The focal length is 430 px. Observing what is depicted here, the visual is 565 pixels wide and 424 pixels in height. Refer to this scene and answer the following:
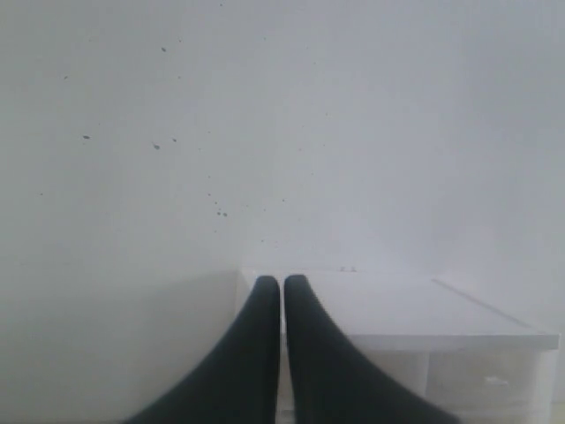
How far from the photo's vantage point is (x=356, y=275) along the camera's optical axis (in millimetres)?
665

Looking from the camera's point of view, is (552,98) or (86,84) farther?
(552,98)

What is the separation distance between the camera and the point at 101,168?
1.897ft

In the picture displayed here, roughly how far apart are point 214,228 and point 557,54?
57.4 centimetres

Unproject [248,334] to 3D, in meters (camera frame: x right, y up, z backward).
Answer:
(-0.006, -0.028, -0.085)

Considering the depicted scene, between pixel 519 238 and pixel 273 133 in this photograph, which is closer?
pixel 273 133

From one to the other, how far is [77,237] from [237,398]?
1.920ft

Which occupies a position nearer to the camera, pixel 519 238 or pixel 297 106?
pixel 297 106

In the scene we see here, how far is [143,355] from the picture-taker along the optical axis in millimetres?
625

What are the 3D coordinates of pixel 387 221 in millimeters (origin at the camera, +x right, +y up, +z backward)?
(161, -44, -658)

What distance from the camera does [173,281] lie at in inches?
24.40

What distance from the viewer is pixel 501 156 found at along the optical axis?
2.199 feet

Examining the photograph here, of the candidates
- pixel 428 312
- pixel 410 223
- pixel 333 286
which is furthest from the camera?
pixel 410 223

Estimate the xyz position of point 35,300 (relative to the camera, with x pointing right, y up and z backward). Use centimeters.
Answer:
(-32.8, -14.5, -58.8)

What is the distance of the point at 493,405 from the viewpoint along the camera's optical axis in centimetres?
51.0

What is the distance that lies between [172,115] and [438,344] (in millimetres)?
426

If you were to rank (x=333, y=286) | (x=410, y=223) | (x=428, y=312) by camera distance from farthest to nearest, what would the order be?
(x=410, y=223) → (x=333, y=286) → (x=428, y=312)

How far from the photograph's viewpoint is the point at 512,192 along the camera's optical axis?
26.89 inches

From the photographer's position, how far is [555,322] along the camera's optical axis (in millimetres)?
732

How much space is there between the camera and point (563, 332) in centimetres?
73.9

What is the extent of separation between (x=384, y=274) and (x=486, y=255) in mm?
169

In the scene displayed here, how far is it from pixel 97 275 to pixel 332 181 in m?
0.353

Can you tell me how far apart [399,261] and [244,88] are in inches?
13.75
